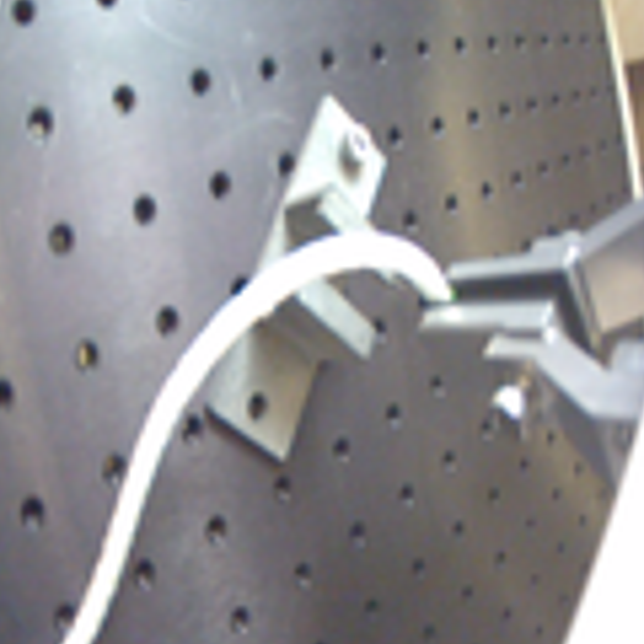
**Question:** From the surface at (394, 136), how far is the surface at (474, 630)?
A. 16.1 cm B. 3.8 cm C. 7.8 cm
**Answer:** A. 16.1 cm

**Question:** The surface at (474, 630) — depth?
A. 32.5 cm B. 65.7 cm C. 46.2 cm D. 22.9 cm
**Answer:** D. 22.9 cm

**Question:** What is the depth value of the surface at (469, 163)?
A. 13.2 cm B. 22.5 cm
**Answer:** B. 22.5 cm

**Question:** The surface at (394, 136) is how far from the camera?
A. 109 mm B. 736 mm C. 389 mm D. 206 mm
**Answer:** D. 206 mm

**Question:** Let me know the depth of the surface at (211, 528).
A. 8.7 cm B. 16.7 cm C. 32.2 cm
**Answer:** B. 16.7 cm

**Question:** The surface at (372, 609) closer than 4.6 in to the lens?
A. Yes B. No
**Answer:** B. No

